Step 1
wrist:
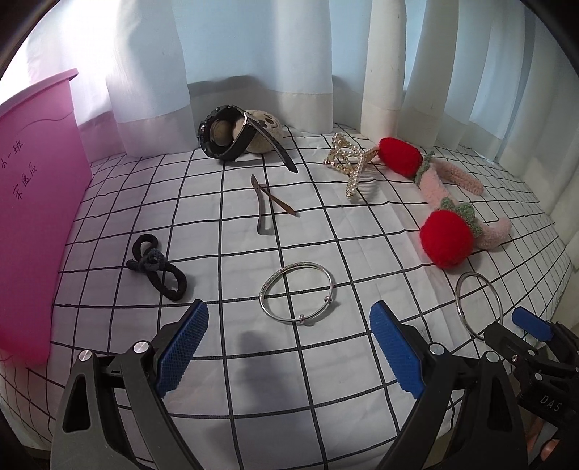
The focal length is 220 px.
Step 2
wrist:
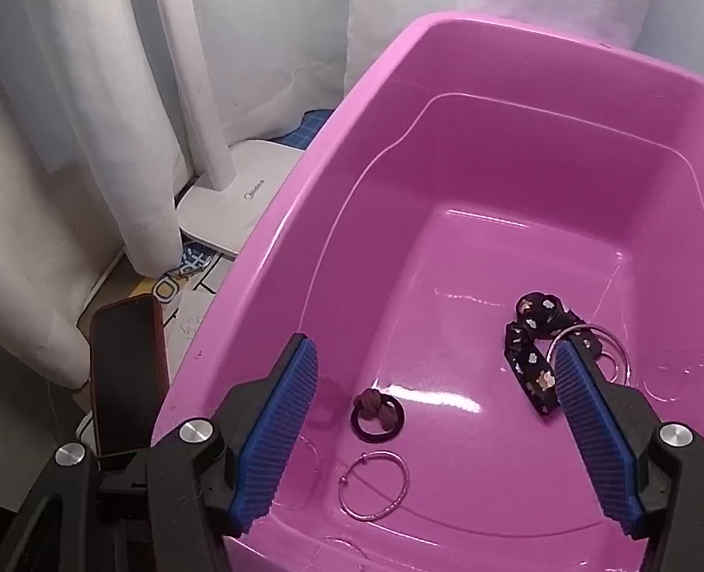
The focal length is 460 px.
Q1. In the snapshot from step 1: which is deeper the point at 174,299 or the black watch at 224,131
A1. Between the point at 174,299 and the black watch at 224,131, the greater distance from the camera belongs to the black watch at 224,131.

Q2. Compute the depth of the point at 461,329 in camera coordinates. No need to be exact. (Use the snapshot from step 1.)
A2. From the lens, the point at 461,329 is about 0.13 m away.

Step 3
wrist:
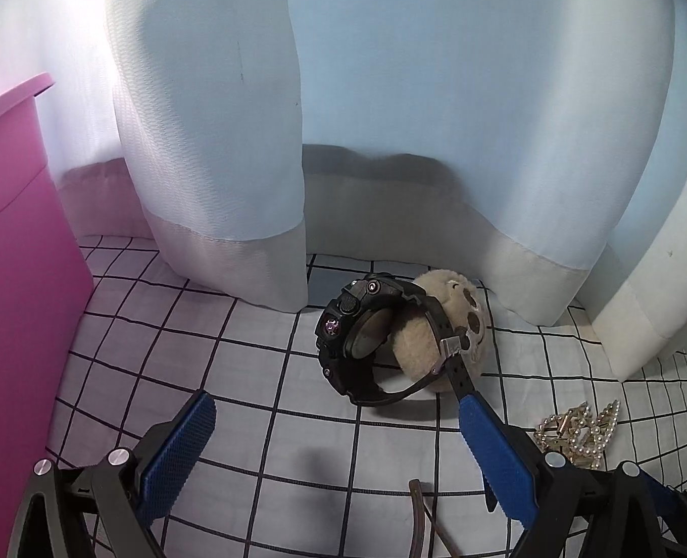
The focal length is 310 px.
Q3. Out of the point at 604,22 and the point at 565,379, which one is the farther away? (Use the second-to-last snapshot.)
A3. Between the point at 604,22 and the point at 565,379, the one lying at greater depth is the point at 604,22.

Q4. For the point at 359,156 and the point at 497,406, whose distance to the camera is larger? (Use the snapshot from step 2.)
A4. Of the point at 359,156 and the point at 497,406, the more distant from the viewpoint is the point at 497,406.

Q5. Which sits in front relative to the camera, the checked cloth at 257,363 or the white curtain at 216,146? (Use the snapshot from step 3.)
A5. Looking at the checked cloth at 257,363 and the white curtain at 216,146, the camera sits closer to the white curtain.

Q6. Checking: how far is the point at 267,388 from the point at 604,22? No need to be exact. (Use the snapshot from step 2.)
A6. The point at 267,388 and the point at 604,22 are 0.32 m apart.

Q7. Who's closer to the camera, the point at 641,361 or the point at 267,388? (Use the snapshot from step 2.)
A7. Between the point at 267,388 and the point at 641,361, the nearer to the camera turns out to be the point at 267,388.

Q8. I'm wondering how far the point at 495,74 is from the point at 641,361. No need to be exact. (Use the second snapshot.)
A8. The vector from the point at 641,361 to the point at 495,74 has a length of 0.25 m.

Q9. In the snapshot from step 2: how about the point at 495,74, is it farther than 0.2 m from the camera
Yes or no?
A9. yes

